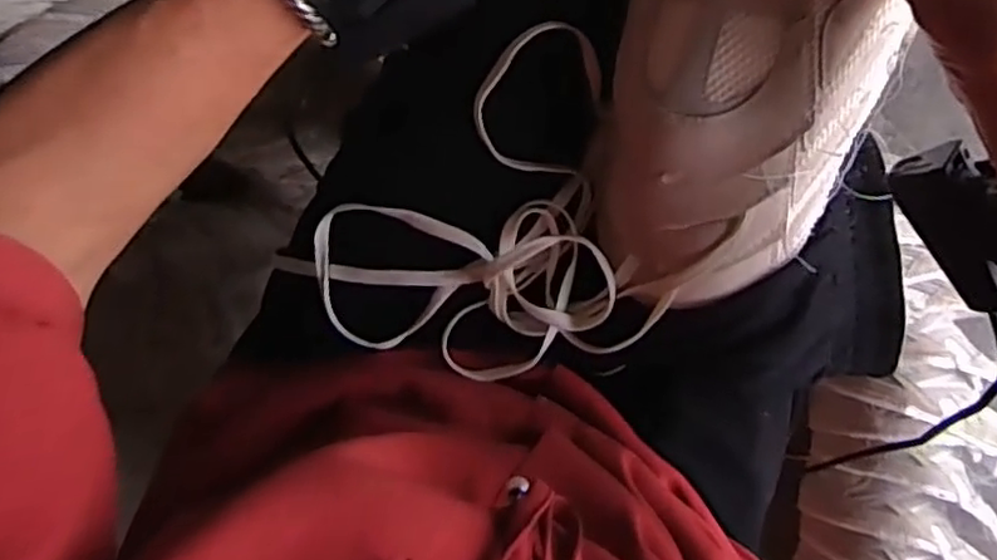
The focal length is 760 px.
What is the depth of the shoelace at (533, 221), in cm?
42.1
